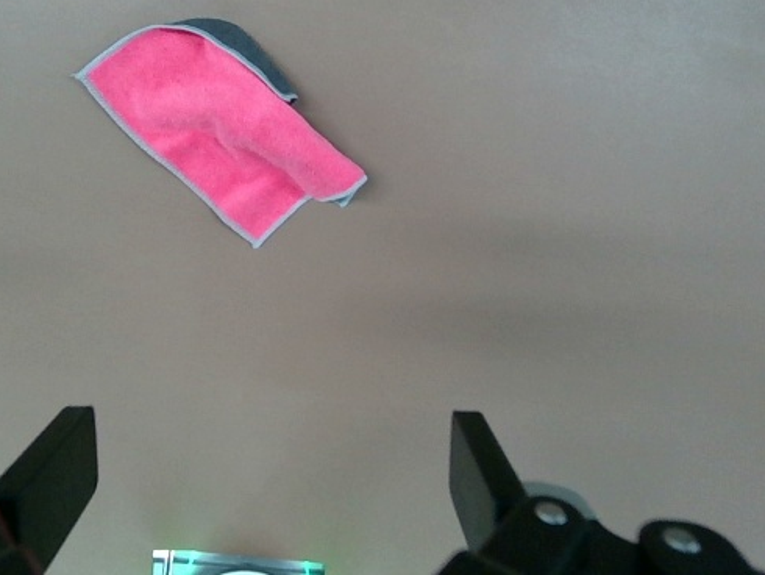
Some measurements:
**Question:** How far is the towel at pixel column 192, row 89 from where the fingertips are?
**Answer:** around 17.3 inches

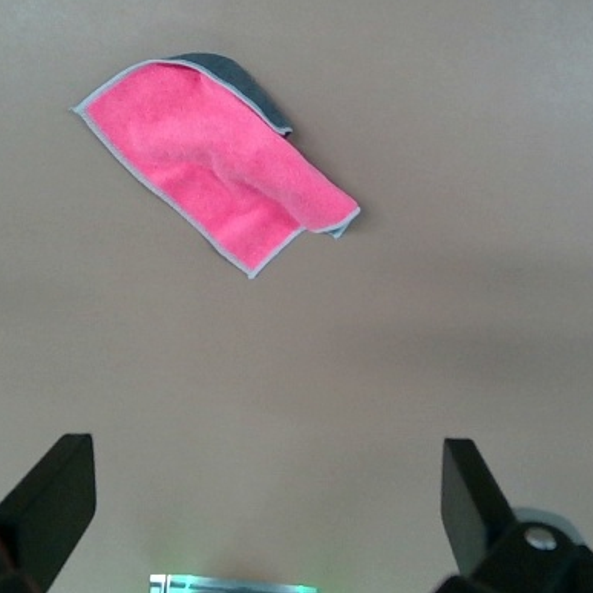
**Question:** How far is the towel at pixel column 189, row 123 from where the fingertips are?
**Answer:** around 17.3 inches

